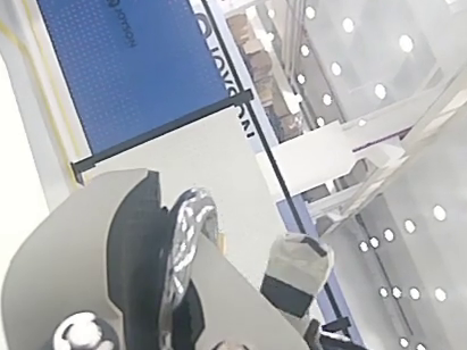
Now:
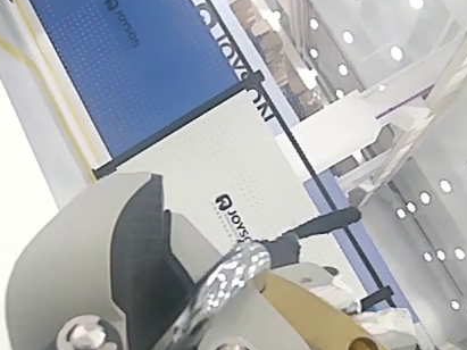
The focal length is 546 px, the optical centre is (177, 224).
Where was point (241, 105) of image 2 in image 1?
[227, 119]
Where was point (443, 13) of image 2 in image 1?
[430, 59]
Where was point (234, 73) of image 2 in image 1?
[224, 86]
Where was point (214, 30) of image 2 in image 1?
[209, 40]
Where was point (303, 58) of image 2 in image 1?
[290, 82]
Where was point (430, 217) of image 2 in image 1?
[391, 254]
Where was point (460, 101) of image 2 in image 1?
[434, 146]
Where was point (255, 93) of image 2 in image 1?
[241, 110]
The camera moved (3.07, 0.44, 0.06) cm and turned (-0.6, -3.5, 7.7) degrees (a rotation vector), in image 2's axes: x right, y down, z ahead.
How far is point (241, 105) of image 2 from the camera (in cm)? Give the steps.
In image 1: (227, 119)
Lens distortion: small
With the camera's turn undone = (227, 119) rotated by (0.6, 3.5, -7.7) degrees = (246, 104)
Disparity in x = 246 - 241 = 5 px, too small to triangulate
Estimated depth ~ 326.0 cm
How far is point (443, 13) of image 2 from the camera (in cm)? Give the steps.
In image 1: (430, 59)
Lens distortion: too large to triangulate
Estimated depth ~ 612.6 cm
